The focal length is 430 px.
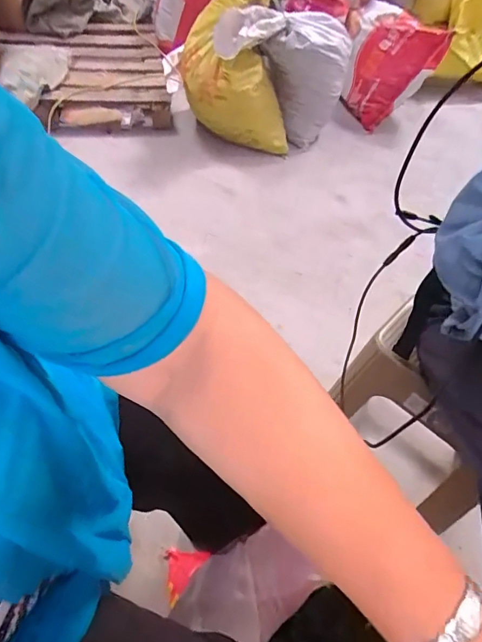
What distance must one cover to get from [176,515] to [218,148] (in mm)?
1588

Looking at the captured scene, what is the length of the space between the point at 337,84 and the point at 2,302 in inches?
73.71

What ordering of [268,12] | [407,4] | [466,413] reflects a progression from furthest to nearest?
[407,4] > [268,12] > [466,413]

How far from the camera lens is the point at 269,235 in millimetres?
1674

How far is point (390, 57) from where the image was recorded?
78.88 inches

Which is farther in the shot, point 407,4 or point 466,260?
point 407,4

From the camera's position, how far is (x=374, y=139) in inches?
76.61

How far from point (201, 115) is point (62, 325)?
1.756 metres

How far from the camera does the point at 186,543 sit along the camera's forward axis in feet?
2.985

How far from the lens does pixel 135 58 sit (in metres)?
1.925

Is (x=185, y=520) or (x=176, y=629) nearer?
(x=176, y=629)

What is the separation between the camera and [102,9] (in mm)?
1970

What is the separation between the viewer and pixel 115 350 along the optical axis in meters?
0.208

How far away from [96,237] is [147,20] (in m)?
2.445

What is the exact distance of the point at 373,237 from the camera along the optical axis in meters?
1.550

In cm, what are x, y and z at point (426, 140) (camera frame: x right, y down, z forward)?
(106.1, -104.0, 250.3)

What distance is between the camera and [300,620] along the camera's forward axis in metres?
0.694

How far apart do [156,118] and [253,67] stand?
513 mm

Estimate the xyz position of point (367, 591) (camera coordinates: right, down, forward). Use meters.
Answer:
(0.057, 0.123, 0.199)

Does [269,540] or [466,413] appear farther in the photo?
[269,540]

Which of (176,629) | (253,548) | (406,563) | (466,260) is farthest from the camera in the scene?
(253,548)

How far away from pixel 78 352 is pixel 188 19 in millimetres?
2085

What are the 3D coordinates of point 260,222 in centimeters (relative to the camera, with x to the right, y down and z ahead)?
(7.4, -38.3, 167.9)
